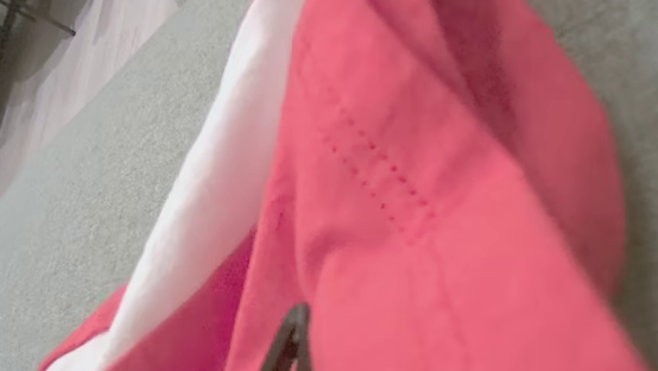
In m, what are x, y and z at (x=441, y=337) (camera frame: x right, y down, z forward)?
(0.013, 0.018, 0.068)

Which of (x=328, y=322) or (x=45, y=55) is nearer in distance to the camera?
(x=328, y=322)

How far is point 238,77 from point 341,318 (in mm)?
64

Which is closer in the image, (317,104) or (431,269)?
(431,269)

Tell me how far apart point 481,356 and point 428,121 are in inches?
1.41

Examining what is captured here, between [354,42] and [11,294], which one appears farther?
[11,294]

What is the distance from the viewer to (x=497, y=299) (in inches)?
2.66

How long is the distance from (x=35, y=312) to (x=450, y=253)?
0.908ft

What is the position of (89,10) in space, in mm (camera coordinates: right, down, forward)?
(-756, -548, 1945)

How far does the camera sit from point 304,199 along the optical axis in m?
0.096

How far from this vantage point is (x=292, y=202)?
0.347 ft

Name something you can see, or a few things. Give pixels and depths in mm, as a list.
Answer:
- garment (422, 272): 76 mm

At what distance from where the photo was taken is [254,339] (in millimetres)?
107

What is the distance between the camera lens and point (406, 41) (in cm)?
9.4

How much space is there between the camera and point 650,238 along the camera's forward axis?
96mm

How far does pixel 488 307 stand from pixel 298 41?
59 millimetres

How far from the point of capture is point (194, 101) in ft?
0.827

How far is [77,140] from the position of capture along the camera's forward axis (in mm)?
364
